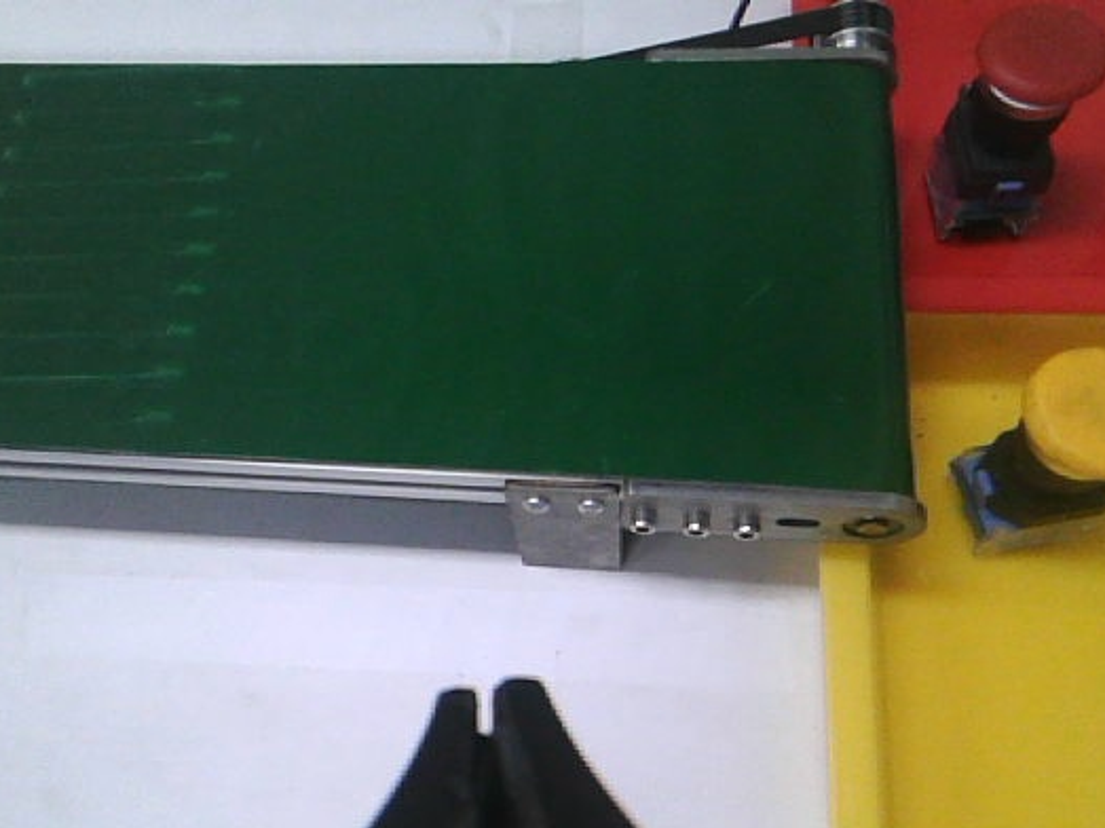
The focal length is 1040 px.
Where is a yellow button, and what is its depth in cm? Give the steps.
Pixel: (1091, 400)
Endpoints: (1093, 349), (1093, 478)
Span in pixels = 478 - 349 = 129 px
Real span ≈ 3.6 cm
Distance from the camera = focal length · real span / span in pixels = 1040 · 3.6 / 129 = 29.0 cm
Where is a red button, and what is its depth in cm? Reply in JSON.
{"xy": [1044, 53], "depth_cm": 31.9}
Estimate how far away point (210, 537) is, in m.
0.380
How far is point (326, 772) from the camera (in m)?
0.343
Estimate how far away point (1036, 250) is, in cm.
38.1
